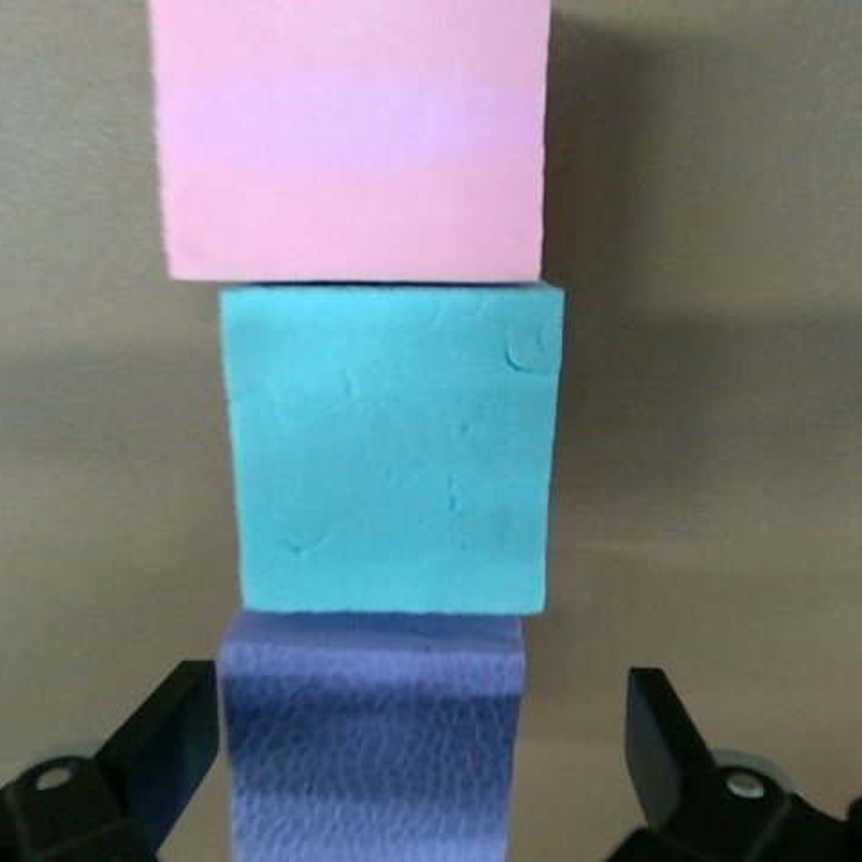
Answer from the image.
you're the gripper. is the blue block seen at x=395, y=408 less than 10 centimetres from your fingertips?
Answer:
yes
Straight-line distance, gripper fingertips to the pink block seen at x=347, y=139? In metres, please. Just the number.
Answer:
0.123
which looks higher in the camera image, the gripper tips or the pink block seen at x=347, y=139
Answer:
the pink block seen at x=347, y=139
